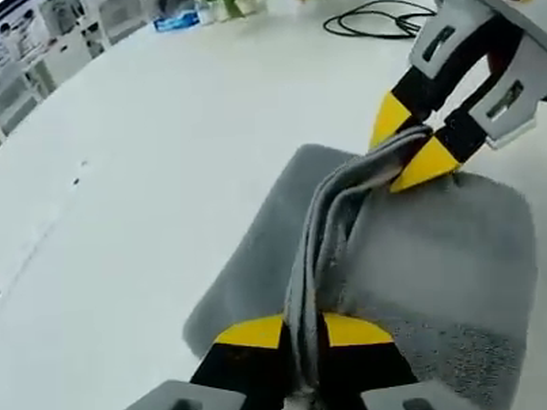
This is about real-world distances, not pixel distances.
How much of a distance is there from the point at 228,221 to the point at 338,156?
0.103m

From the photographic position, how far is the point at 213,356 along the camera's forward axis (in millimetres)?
80

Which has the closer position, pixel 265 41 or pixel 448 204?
pixel 448 204

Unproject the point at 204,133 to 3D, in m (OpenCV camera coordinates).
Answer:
(-0.079, -0.078, 0.311)

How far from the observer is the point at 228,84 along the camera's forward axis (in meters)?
0.372

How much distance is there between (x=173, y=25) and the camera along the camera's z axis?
2.101 ft

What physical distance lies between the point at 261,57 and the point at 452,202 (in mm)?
371

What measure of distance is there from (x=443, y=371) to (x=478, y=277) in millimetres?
52

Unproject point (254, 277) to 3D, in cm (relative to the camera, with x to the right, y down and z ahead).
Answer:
(-1.3, 4.6, 18.1)

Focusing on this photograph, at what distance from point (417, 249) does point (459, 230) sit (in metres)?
0.029

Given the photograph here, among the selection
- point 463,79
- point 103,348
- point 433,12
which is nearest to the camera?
point 103,348

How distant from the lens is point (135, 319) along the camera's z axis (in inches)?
7.60

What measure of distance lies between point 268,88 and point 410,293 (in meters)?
0.301

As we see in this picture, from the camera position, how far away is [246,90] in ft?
1.153

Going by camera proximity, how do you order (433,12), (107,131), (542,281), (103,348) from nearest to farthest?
(542,281), (103,348), (107,131), (433,12)

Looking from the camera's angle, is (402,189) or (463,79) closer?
(402,189)

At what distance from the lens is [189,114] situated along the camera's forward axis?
1.125 ft

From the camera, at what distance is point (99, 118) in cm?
41.0

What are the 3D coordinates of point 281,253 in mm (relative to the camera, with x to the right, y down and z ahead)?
(5, 31, 185)

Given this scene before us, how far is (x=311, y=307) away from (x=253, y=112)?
25.8 cm

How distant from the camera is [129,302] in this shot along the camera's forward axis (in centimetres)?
20.3

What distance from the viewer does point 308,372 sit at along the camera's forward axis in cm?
9.8
